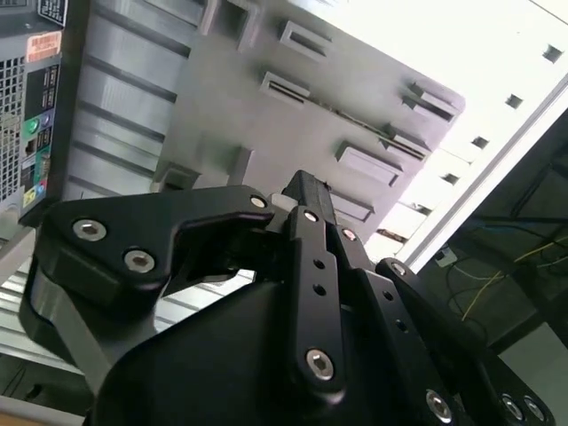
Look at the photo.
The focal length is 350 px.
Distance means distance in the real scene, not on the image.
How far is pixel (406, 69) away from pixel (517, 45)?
about 8.5 centimetres
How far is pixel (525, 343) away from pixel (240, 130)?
about 193.4 centimetres
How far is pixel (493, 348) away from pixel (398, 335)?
about 205.0 centimetres
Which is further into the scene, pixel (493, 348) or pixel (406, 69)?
pixel (493, 348)
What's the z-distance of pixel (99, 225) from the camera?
about 7.6 centimetres
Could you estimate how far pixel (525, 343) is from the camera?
about 165.4 centimetres
